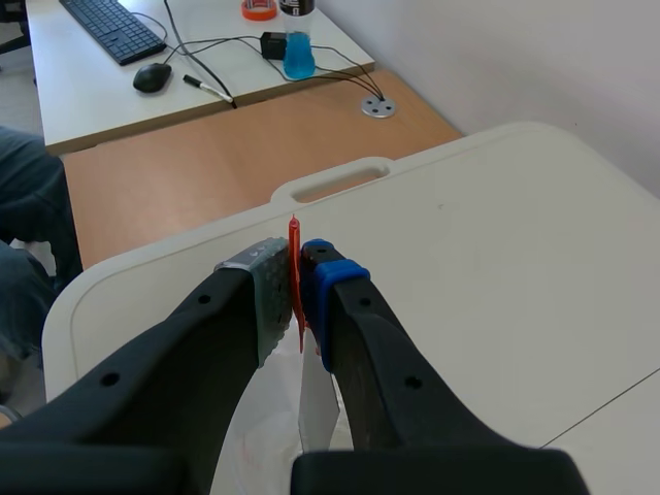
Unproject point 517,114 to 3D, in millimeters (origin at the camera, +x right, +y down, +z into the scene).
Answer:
(299, -215, 662)

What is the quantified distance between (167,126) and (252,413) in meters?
0.690

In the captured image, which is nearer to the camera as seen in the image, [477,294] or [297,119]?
[477,294]

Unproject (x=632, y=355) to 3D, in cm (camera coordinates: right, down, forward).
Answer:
(21.9, 8.1, 29.3)

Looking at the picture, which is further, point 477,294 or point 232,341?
point 477,294

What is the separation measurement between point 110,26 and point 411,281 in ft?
3.386

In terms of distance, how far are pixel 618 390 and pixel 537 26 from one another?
0.513 m

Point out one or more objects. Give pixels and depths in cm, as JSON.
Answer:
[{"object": "desk", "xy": [88, 98], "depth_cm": 80.8}]

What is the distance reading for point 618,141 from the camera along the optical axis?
0.531 meters

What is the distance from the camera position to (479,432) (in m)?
0.057

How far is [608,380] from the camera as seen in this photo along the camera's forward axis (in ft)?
0.924

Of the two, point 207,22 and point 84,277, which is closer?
point 84,277

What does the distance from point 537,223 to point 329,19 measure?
0.932 meters

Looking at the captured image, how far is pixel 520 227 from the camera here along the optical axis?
14.38 inches

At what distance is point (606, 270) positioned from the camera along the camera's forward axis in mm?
339

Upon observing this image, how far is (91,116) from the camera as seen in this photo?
0.774 metres

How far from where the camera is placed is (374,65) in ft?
3.031

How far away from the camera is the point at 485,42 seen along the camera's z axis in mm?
660
